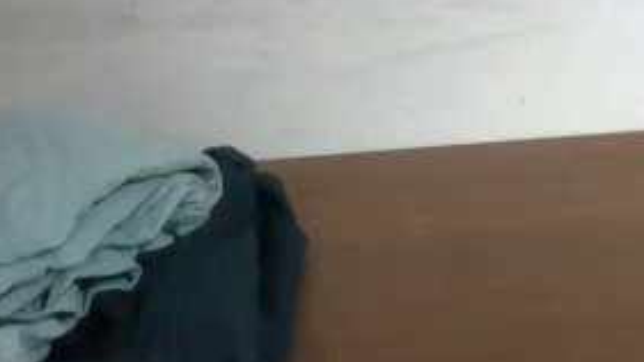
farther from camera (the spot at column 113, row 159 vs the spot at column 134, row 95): the spot at column 134, row 95
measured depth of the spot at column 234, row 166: 20.0 in
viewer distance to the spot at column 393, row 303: 16.7 in
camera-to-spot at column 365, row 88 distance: 23.8 in
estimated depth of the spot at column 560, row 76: 23.4 in
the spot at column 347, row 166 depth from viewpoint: 23.9 in
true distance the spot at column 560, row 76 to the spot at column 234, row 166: 10.8 in
